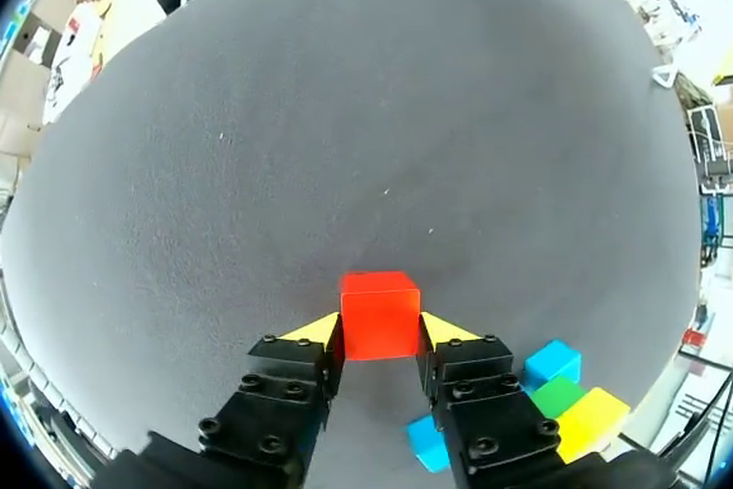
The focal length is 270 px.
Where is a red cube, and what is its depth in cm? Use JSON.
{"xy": [379, 316], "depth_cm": 9.7}
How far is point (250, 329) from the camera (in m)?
0.12
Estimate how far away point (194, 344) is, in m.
0.12
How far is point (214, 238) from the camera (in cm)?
11.8
